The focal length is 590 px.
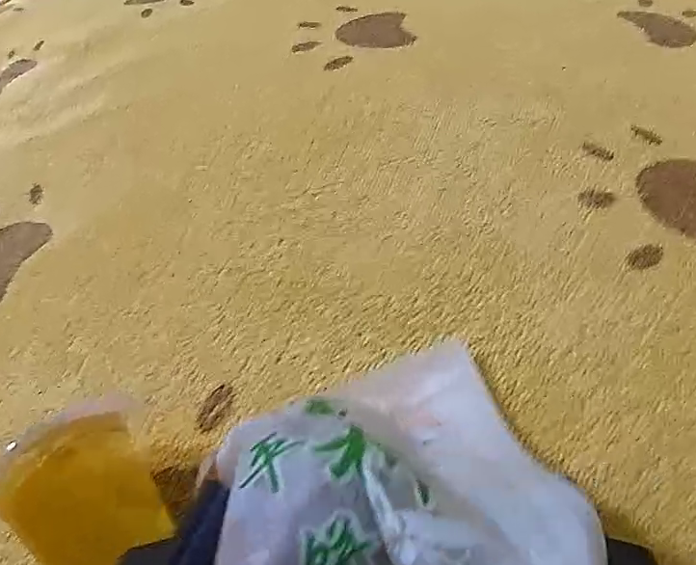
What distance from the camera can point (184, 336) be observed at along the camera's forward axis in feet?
0.54

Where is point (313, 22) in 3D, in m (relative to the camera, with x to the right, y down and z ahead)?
(-0.019, -0.135, 0.287)

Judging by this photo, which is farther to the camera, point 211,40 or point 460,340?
point 211,40

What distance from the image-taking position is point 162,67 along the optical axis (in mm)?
278

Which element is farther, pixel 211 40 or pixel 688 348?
pixel 211 40

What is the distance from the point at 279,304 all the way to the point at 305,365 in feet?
0.07

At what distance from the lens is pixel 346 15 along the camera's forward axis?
0.946ft

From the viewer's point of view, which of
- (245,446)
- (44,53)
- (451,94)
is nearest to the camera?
(245,446)

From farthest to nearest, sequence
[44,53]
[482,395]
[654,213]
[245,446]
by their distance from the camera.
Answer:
[44,53] > [654,213] > [482,395] > [245,446]

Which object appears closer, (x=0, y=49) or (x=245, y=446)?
(x=245, y=446)

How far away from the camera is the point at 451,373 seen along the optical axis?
0.14m

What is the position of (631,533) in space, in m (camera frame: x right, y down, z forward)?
(0.062, 0.054, 0.111)

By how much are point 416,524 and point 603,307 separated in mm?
95

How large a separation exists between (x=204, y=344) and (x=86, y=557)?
2.76 inches

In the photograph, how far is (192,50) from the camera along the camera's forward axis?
285 mm

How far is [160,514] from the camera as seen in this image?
111 millimetres

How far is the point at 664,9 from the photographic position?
0.893 feet

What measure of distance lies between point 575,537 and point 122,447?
0.286 ft

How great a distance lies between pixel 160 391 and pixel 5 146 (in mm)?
186

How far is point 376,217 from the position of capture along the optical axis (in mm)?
185

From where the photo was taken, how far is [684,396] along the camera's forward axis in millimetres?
130

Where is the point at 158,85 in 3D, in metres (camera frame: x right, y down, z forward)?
(-0.092, -0.096, 0.266)

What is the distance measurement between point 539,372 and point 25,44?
1.237ft
